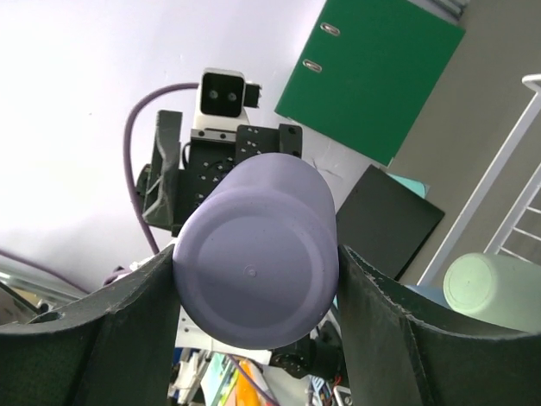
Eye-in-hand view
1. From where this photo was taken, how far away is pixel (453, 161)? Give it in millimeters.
Roughly 572 millimeters from the viewpoint.
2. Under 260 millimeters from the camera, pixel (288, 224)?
yes
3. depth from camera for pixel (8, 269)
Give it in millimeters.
That's 822 millimeters.
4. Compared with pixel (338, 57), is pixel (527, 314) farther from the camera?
no
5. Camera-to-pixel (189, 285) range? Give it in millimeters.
The depth is 117 millimeters.
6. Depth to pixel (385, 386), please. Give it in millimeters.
83 millimeters.
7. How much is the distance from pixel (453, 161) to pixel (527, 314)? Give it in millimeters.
~371 millimeters
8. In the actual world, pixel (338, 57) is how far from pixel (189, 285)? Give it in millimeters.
Approximately 691 millimeters.
